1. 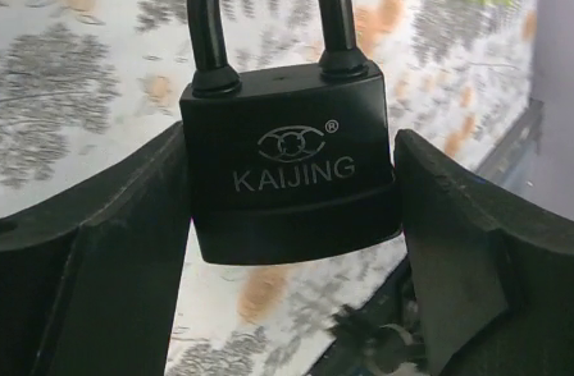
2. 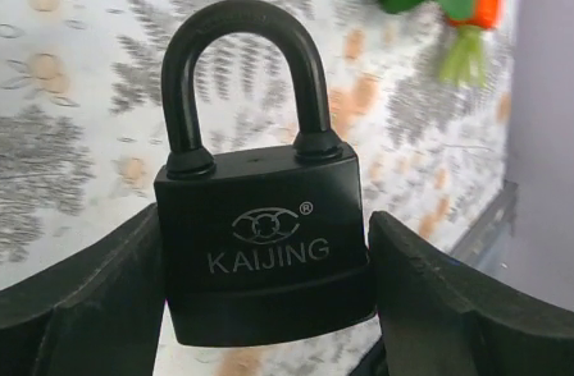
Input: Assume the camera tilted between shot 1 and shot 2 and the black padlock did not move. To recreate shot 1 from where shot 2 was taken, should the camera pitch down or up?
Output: Down.
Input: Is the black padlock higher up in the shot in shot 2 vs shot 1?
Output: No.
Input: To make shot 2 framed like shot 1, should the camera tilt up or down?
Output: Down.
